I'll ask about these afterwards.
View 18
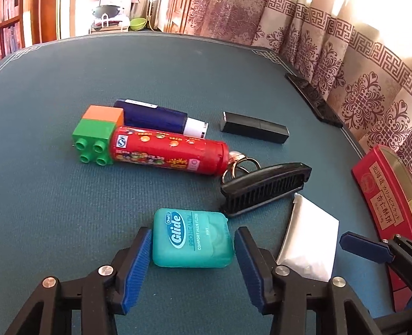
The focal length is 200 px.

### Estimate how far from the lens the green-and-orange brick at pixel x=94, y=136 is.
13.0 cm

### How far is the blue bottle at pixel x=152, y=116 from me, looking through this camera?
16.6 cm

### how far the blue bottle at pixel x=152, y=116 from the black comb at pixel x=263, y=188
11.0 cm

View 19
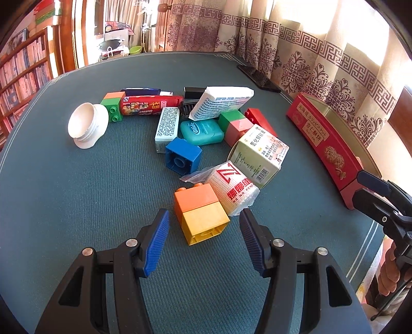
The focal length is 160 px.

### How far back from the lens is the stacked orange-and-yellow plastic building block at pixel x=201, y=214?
11.2 cm

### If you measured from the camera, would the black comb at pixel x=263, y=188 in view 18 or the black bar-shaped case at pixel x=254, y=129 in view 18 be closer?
the black comb

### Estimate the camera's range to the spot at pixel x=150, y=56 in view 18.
30.6 cm

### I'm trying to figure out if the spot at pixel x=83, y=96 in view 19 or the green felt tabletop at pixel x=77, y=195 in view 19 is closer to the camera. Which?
the green felt tabletop at pixel x=77, y=195 in view 19

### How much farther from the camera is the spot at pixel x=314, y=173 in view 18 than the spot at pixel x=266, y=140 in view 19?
5.9 cm

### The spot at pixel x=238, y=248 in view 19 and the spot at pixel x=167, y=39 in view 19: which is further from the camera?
the spot at pixel x=167, y=39 in view 19

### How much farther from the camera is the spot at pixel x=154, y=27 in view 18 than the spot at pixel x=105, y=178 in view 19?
316.9 cm

